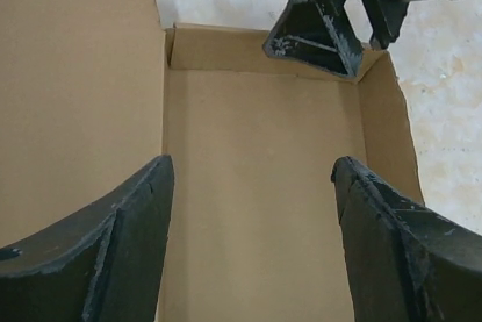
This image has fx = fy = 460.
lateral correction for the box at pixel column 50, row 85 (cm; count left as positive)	+14.5
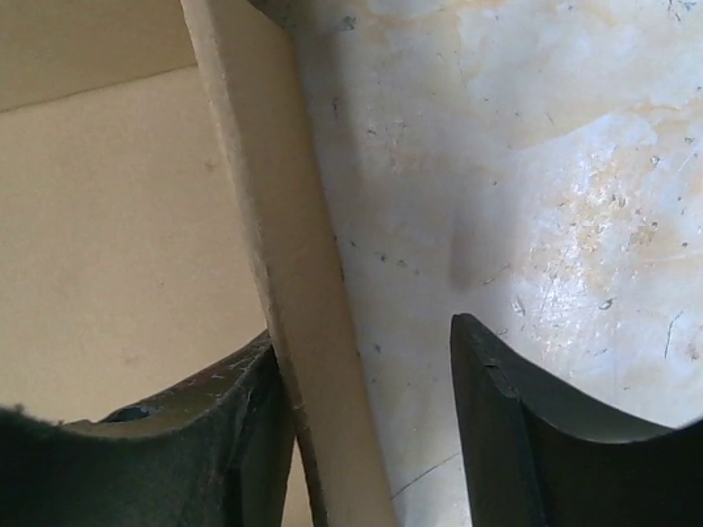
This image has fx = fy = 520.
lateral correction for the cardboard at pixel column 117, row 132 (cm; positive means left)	+8.1
